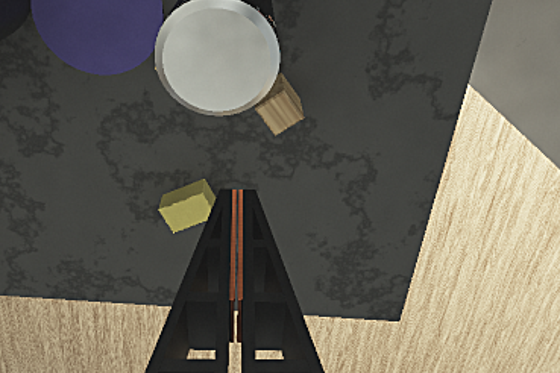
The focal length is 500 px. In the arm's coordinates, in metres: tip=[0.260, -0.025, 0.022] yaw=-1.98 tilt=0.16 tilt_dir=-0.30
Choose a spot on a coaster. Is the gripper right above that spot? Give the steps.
Coaster: pixel (97, 8)
Where the gripper would land: (242, 105)
Gap right in the image ≈ -0.097 m
Gap up in the image ≈ 0.010 m
Image right, in the arm's axes = (cos(yaw), sin(yaw)) = (cos(-1.98), sin(-1.98)) = (-0.398, -0.917)
Image up, in the arm's axes = (-sin(yaw), cos(yaw)) = (0.917, -0.398)
Move = gap right * image right + gap up * image up = -0.097 * (-0.398, -0.917) + 0.010 * (0.917, -0.398) = (0.048, 0.085) m
Target = tip + move = (0.260, -0.025) + (0.048, 0.085) = (0.308, 0.060) m
Length of the move = sqrt(0.048^2 + 0.085^2) = 0.098 m
Lined up (within 0.02 m)? 0.098 >= 0.02, so no
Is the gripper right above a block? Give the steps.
Block: pixel (280, 106)
Where the gripper would land: (242, 105)
Gap right in the image ≈ 0.024 m
Gap up in the image ≈ -0.044 m
Image right, in the arm's axes = (cos(yaw), sin(yaw)) = (cos(-1.98), sin(-1.98)) = (-0.398, -0.917)
Image up, in the arm's axes = (-sin(yaw), cos(yaw)) = (0.917, -0.398)
Move = gap right * image right + gap up * image up = 0.024 * (-0.398, -0.917) + (-0.044) * (0.917, -0.398) = (-0.050, -0.004) m
Target = tip + move = (0.260, -0.025) + (-0.050, -0.004) = (0.210, -0.029) m
Length of the move = sqrt((-0.050)^2 + (-0.004)^2) = 0.050 m
Lined up (within 0.02 m)? 0.050 >= 0.02, so no
